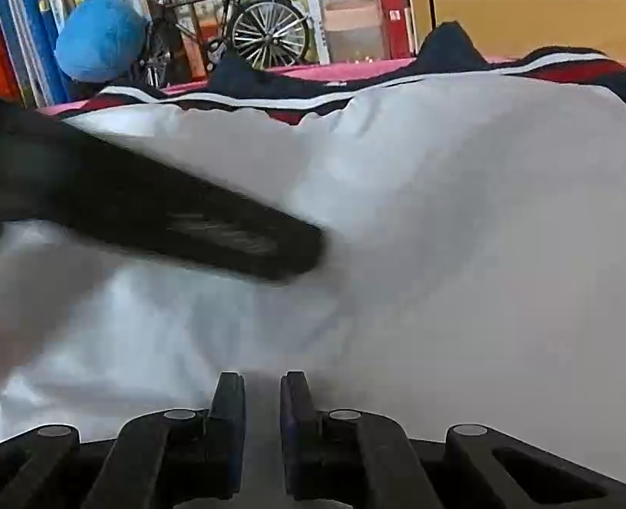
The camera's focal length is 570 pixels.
Can you measure the spot at pixel (247, 212) to the spot at pixel (149, 24) in centimeters? Round it. Leave out the unit. -> 39
Pick the farther one: the spot at pixel (149, 24) or the spot at pixel (247, 212). -> spot at pixel (149, 24)
How far off is the spot at pixel (354, 38) from the spot at pixel (154, 200) in centimeters? Round it. Leave out the unit. -> 33
Does the spot at pixel (609, 15) lie beyond 60 cm of the camera? -> nope
Which is nearest the camera out of the spot at pixel (188, 28) and the spot at pixel (154, 200)? -> spot at pixel (154, 200)
please estimate depth for the spot at pixel (354, 38)
(Unit: centimeters) Round it. Leave out the unit. -> 40
Distance of the spot at pixel (148, 233) from camera < 20 cm? -> yep
